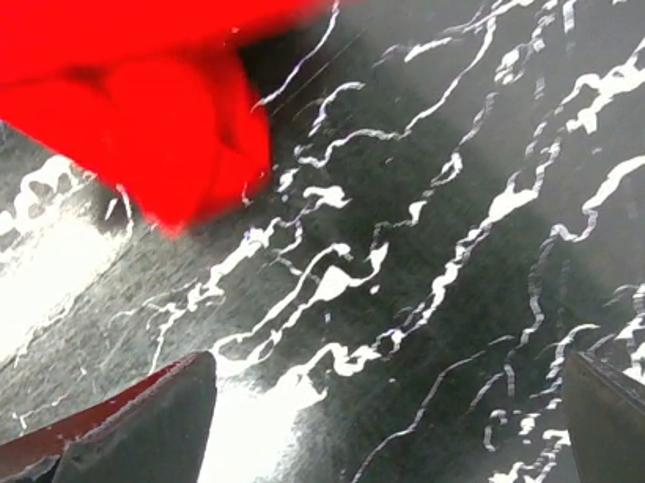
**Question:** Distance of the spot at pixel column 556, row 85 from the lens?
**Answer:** ~352 millimeters

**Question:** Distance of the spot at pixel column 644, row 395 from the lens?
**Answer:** ~106 millimeters

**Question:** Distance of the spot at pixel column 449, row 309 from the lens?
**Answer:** ~337 millimeters

